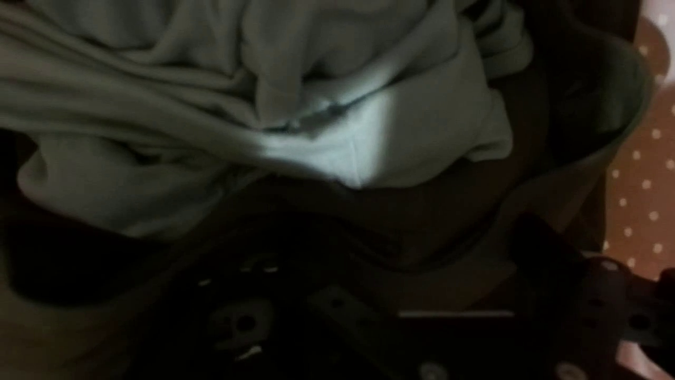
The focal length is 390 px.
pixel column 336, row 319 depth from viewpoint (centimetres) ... 8
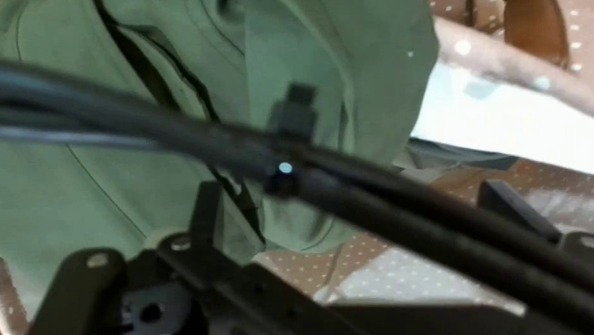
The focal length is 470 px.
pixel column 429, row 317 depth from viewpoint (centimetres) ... 10
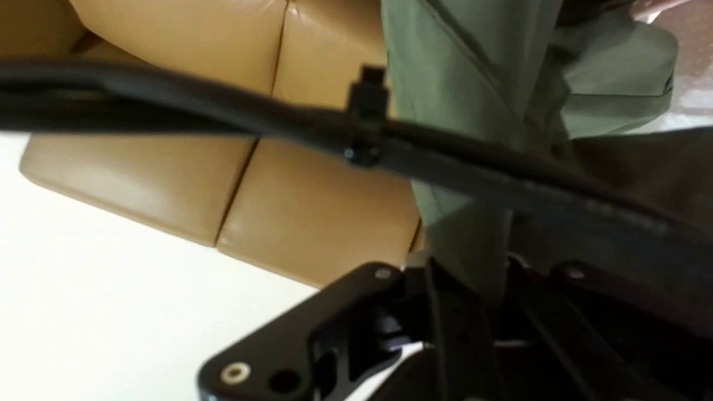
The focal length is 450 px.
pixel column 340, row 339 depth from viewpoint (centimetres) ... 11
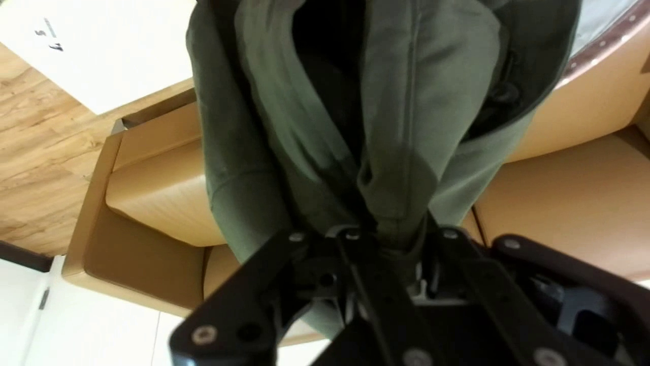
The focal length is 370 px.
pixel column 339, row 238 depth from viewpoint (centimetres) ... 12
